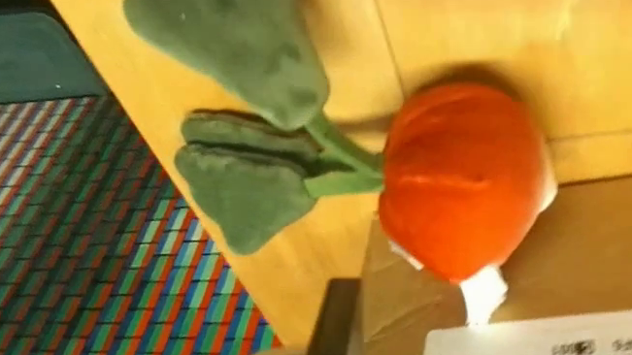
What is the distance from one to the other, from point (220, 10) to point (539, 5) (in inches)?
4.81

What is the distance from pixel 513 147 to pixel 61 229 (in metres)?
1.041

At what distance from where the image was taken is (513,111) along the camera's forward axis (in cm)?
28.3

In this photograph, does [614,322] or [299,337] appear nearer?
[614,322]

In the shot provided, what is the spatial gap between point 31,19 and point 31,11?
1.5cm

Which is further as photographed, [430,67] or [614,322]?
[430,67]

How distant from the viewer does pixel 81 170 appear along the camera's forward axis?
129.1cm

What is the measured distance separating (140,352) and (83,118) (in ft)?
1.962

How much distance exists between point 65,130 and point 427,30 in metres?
1.213

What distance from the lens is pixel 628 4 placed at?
26.5 cm

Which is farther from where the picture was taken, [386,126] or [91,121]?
[91,121]

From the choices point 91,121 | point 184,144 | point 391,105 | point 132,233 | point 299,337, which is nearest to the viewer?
point 391,105

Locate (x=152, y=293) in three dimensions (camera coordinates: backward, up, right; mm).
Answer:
(-1023, -161, -221)

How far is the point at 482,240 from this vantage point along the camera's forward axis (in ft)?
0.898

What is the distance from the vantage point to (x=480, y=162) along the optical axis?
268 mm

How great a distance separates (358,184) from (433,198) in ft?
0.143

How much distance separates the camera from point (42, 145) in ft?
4.555

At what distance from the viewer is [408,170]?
0.917ft

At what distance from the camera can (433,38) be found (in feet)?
0.980

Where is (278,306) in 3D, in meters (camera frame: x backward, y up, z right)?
(-0.481, -0.086, -0.024)

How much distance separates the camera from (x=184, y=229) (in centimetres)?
109.0

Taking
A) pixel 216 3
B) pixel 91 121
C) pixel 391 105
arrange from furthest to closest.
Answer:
pixel 91 121 → pixel 391 105 → pixel 216 3

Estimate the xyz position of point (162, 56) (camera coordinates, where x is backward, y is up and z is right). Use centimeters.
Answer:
(-34.3, 5.5, -6.9)
